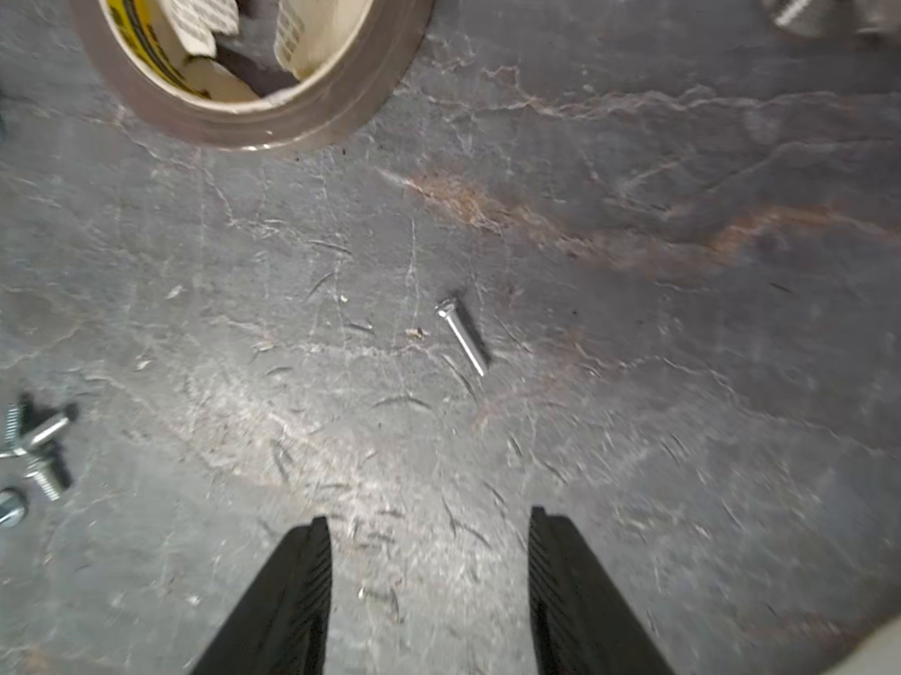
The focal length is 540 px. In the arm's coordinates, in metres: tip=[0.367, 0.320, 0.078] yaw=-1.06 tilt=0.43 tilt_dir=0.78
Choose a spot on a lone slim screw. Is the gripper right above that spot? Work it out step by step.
Lone slim screw: at (464, 338)
Going straight down, the gripper lands at: (459, 429)
Gap right in the image ~ 0.002 m
Gap up in the image ~ 0.025 m
Image right, in the arm's axes = (cos(yaw), sin(yaw)) = (cos(-1.06), sin(-1.06)) = (0.489, -0.872)
Image up, in the arm's axes = (-sin(yaw), cos(yaw)) = (0.872, 0.489)
Move = gap right * image right + gap up * image up = 0.002 * (0.489, -0.872) + 0.025 * (0.872, 0.489) = (0.023, 0.010) m
Target = tip + move = (0.367, 0.320) + (0.023, 0.010) = (0.390, 0.330) m
Distance to move = sqrt(0.023**2 + 0.010**2) = 0.025 m
Lined up (within 0.02 m)? 0.025 >= 0.02, so no
